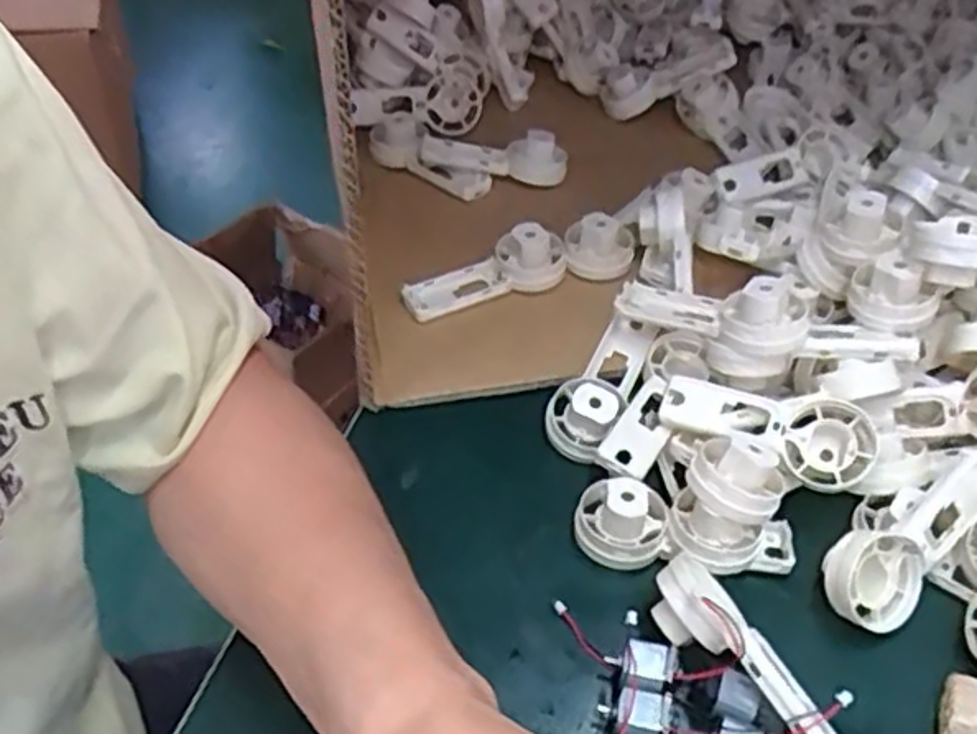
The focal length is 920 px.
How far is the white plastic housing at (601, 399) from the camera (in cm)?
45.5
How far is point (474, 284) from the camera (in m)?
0.489
